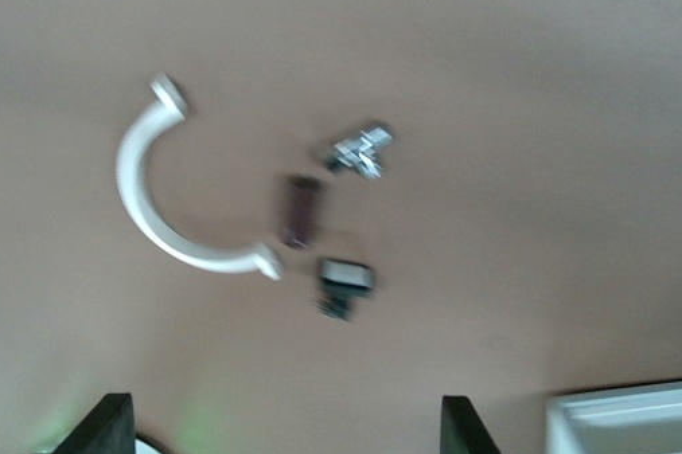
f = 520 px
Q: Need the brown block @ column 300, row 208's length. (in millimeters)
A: roughly 67 mm
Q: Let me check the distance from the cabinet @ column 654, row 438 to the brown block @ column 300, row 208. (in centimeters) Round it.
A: roughly 49 cm
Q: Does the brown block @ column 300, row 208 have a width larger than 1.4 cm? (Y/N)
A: Y
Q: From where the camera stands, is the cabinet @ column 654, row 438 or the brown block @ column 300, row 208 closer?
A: the brown block
